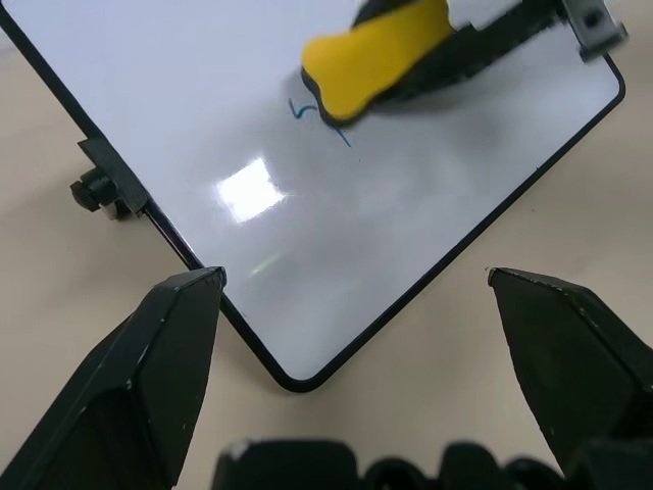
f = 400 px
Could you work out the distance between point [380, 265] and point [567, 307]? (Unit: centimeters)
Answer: 11.0 cm
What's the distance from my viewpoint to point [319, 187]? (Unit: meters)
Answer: 0.178 m
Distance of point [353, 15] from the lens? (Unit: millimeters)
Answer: 196 mm
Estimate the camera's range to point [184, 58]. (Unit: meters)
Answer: 0.167 m
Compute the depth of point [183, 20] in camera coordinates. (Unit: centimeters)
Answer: 16.9 cm
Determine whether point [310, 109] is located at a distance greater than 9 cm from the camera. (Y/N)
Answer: Y
